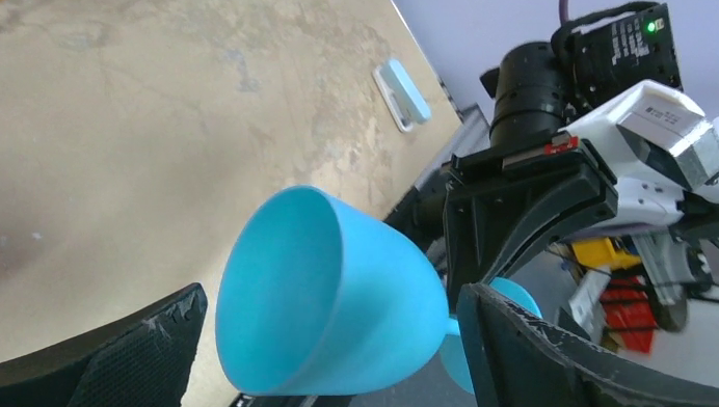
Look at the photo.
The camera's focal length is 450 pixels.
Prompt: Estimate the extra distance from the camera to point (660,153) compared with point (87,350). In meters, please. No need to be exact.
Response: 0.15 metres

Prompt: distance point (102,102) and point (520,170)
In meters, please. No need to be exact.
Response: 0.38 metres

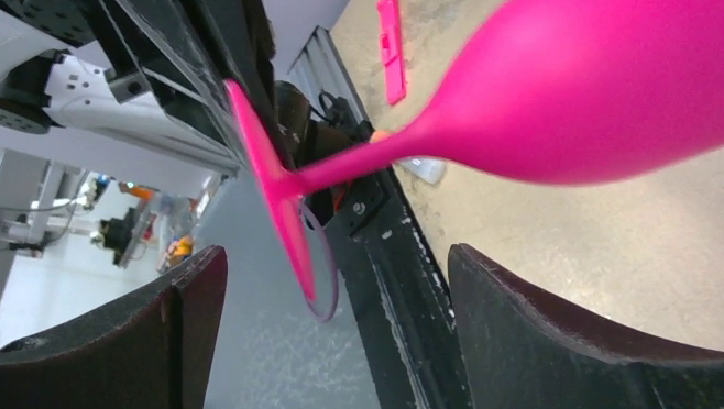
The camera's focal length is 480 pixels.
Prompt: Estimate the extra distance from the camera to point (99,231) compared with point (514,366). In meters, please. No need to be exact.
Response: 1.48 metres

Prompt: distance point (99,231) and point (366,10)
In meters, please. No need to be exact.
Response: 1.33 metres

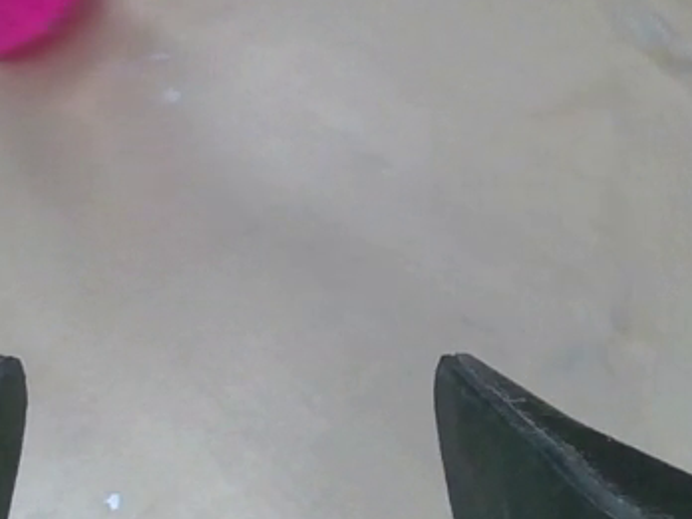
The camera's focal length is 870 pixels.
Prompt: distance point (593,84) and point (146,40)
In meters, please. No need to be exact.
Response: 0.18 metres

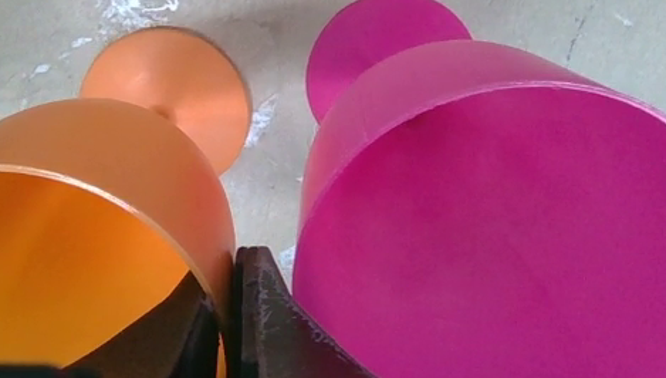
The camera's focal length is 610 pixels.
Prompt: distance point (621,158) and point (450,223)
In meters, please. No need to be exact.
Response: 0.05 metres

